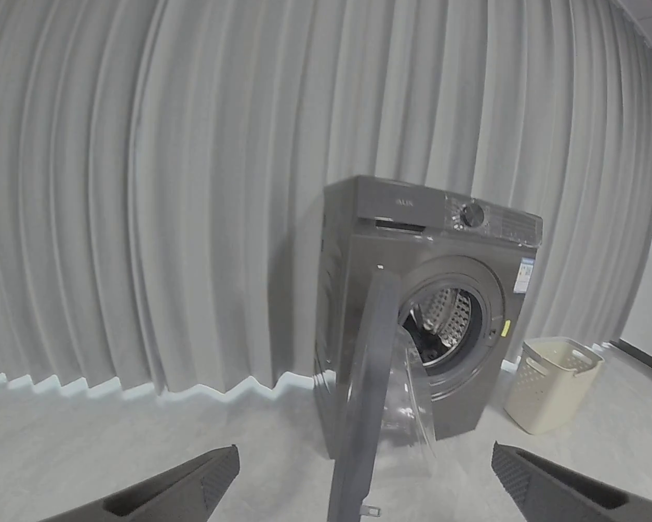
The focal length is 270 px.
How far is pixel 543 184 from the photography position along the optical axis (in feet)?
3.544

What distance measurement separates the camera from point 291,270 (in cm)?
104.1

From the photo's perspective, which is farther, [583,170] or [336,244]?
[583,170]

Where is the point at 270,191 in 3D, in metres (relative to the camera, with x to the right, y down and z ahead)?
(-0.183, -0.233, 0.899)

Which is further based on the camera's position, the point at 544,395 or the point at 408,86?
the point at 408,86

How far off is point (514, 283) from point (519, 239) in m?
0.134

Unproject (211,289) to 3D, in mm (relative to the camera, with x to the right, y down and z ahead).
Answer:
(-403, 91, 916)

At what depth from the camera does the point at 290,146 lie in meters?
0.956

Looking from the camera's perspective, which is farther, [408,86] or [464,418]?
[408,86]

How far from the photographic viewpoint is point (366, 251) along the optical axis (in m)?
0.588

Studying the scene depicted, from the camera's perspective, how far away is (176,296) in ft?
3.102

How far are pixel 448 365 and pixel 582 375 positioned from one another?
0.638 metres

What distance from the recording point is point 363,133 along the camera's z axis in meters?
0.980

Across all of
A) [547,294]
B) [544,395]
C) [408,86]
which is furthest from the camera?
[547,294]

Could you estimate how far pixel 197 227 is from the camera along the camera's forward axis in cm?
88.6

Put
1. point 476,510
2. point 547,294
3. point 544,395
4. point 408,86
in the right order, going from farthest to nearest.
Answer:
1. point 547,294
2. point 408,86
3. point 544,395
4. point 476,510

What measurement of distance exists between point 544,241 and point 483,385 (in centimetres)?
92.3

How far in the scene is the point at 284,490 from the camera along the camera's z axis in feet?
2.009

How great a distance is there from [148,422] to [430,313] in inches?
46.40

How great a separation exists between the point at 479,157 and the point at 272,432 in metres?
1.348

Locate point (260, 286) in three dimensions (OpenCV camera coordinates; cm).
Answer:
(-23.9, 8.8, 96.7)

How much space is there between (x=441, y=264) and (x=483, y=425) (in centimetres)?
79.1

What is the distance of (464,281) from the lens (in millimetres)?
656
